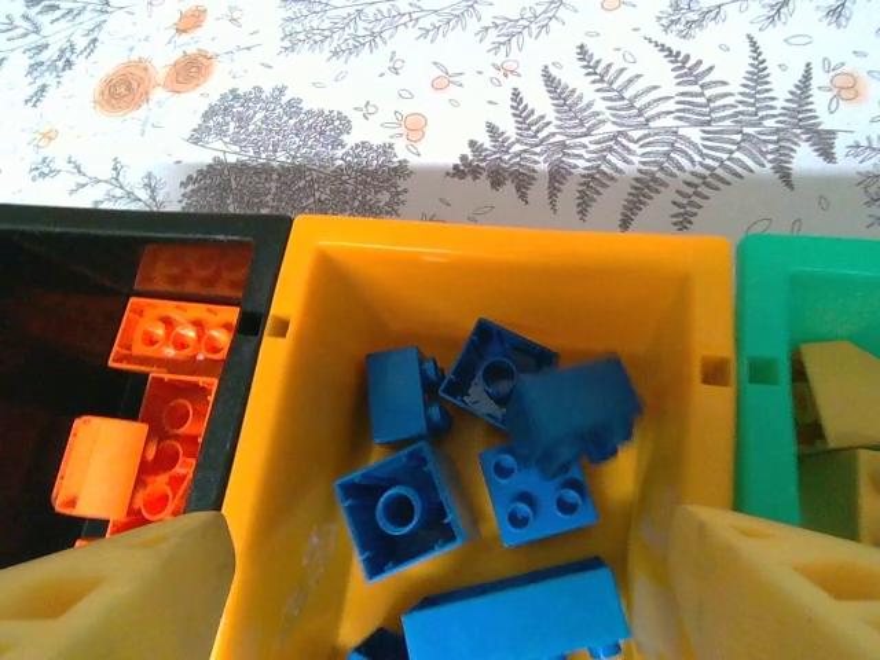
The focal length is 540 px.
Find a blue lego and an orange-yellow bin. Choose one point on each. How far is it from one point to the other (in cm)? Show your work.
Blue lego: at (497, 356), depth ~ 18.9 cm
Orange-yellow bin: at (365, 285), depth ~ 16.7 cm
Offset across the image ~ 4.9 cm
Depth offset = 18.9 - 16.7 = 2.2 cm
Total distance = sqrt(offset across the image**2 + depth offset**2) = sqrt(4.9**2 + 2.2**2) = 5.4 cm
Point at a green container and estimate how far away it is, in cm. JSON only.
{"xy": [805, 289], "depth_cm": 13.0}
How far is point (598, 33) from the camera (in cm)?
25.1
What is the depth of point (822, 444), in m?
0.155
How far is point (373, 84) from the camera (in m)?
0.268
